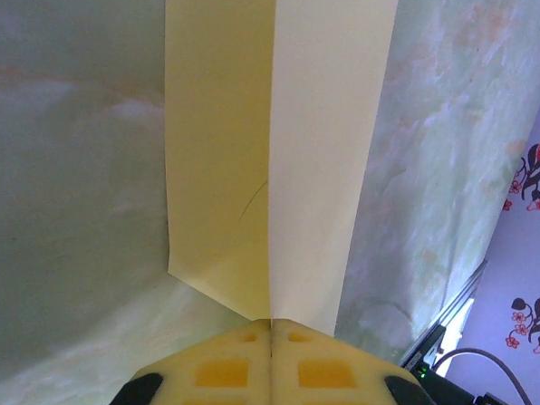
<question>Report the depth value at the point at column 232, row 64. Measure in centimeters. Just the number.</question>
<answer>6.8</answer>
<question>From where this photo was taken, how far away is the point at column 186, row 81, in centimeters? Just the number.</question>
<answer>7.6</answer>
<question>The point at column 208, row 197: less than 5.4 cm from camera? Answer yes or no.</question>
<answer>no</answer>
<question>What is the depth separation between the point at column 242, row 164 and the point at column 421, row 45, the farther of the two, in centimeters? Just the number.</question>
<answer>9.6</answer>
<question>Is the point at column 11, row 70 less than 4.6 cm out from the lens? Answer yes or no.</question>
<answer>no</answer>
<question>Estimate the true distance between the point at column 242, row 164 and the point at column 102, row 321. Measure in centimeters. Just the number.</question>
<answer>5.6</answer>
<question>I need to know: is the point at column 102, row 321 over 20 cm from the camera? Answer yes or no.</question>
<answer>no</answer>
